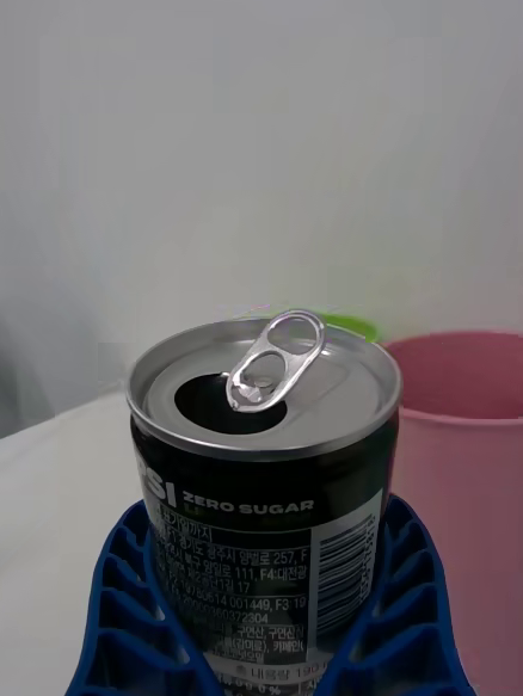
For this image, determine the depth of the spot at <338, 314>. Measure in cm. 50.8 centimetres
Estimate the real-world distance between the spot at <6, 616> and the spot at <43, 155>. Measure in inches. 28.6 inches
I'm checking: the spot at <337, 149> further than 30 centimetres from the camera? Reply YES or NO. YES
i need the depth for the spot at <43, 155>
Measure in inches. 32.7 inches
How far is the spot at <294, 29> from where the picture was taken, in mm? 438 millimetres
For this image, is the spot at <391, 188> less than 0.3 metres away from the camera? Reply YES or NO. NO
